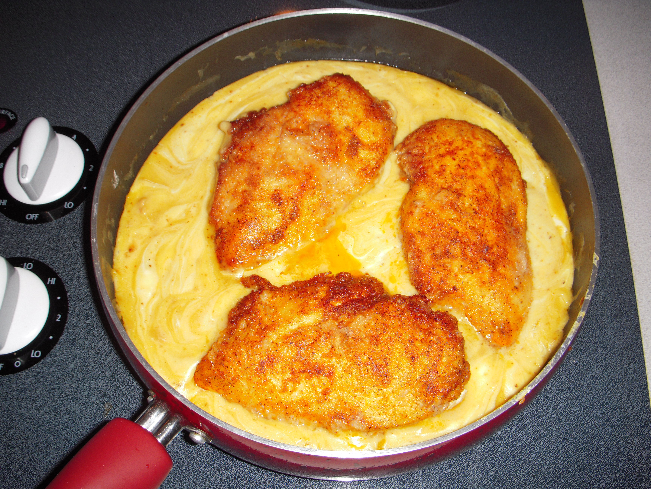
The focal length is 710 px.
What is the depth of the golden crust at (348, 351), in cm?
42.4
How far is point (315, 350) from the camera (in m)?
0.411
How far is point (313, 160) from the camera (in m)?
0.470
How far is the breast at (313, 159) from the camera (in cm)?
48.3
